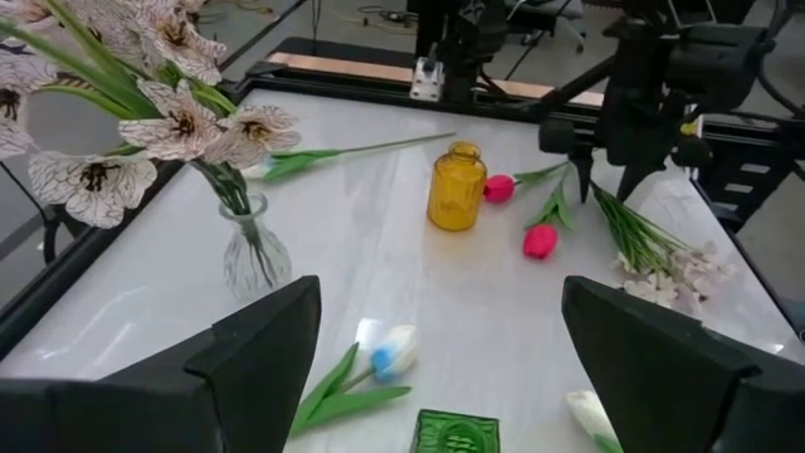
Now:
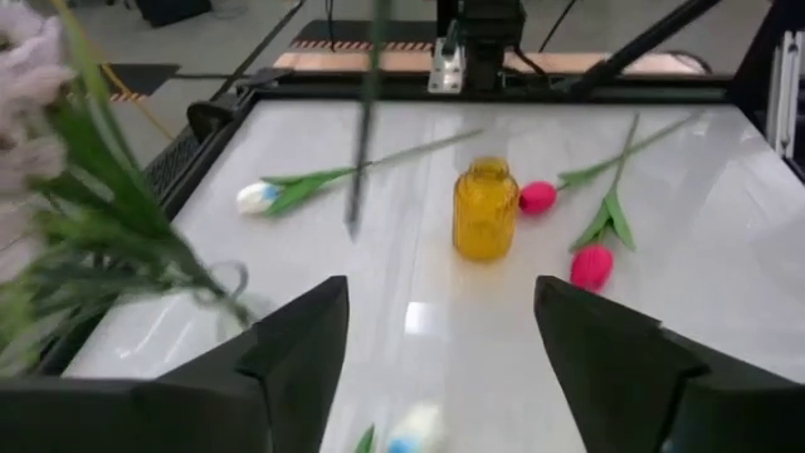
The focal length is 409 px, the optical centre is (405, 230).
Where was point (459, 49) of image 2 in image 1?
[438, 67]
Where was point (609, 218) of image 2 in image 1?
[555, 206]
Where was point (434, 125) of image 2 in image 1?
[413, 126]
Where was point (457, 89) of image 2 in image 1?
[435, 99]
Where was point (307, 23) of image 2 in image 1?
[285, 38]
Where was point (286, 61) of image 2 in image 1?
[280, 58]
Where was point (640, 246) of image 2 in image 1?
[578, 228]
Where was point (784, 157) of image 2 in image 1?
[691, 179]
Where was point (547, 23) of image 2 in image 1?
[509, 67]
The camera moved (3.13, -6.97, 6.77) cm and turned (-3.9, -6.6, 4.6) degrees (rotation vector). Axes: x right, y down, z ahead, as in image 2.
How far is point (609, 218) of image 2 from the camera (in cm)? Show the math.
Match in image 1: (555, 206)
Lens distortion: small
Corrected for the turn = (555, 206) rotated by (3.9, 6.6, -4.6) degrees = (609, 161)
Parallax in y = 161 − 218 = -57 px
Pixels from centre = 161 − 230 = -69 px
Depth = (focal length × move down − pixels from centre × move ahead) / parallax = (409 × (-6.97) − (-69) × 6.77) / (-57) = (-2850.73 − (-467.13)) / (-57) = -2383.6 / (-57) = 41.8 cm
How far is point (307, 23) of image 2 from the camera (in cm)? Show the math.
Match in image 1: (285, 38)
Lens distortion: small
Corrected for the turn = (285, 38) rotated by (3.9, 6.6, -4.6) degrees = (316, 18)
Parallax in x = 316 − 307 = 9 px, too small to triangulate
Depth ≈ 319.8 cm
